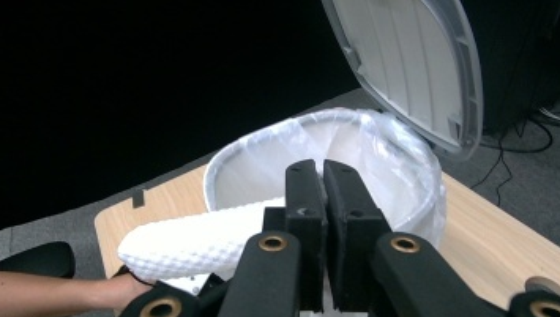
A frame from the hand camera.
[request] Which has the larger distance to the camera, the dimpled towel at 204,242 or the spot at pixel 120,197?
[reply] spot at pixel 120,197
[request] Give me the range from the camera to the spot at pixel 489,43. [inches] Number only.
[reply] 52.1
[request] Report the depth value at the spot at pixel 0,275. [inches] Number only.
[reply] 17.9
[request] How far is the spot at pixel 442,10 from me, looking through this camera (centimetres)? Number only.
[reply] 19.4
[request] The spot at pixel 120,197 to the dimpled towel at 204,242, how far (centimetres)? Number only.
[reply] 151.5
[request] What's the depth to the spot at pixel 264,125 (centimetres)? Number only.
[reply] 169.2
